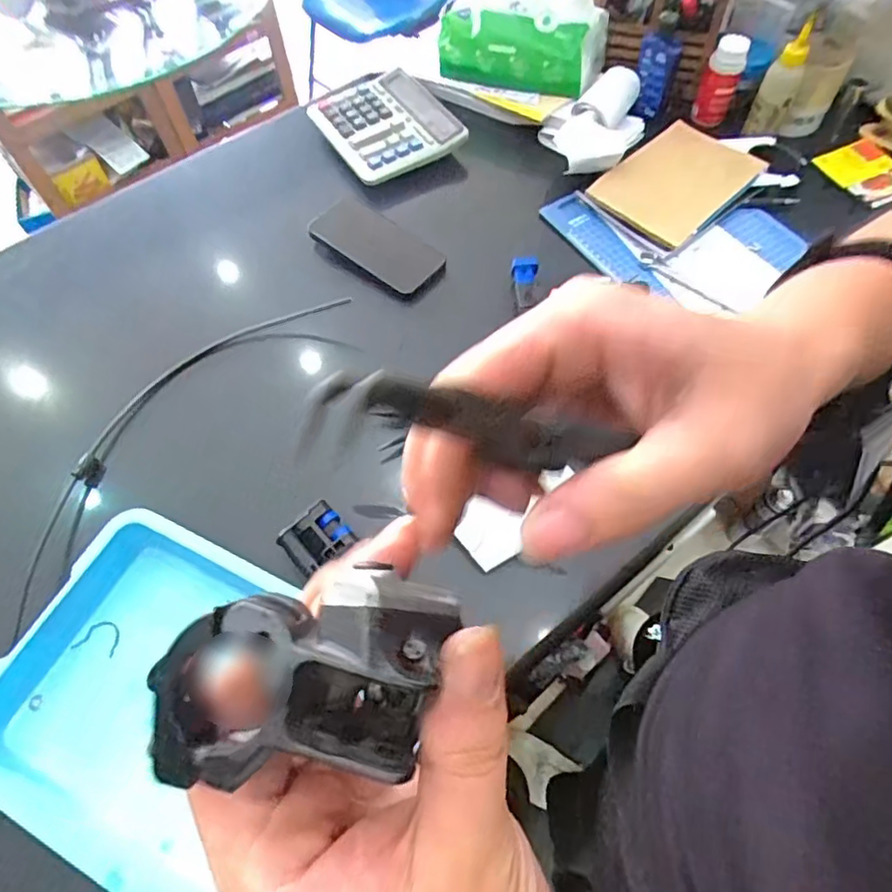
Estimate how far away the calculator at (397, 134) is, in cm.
78.9
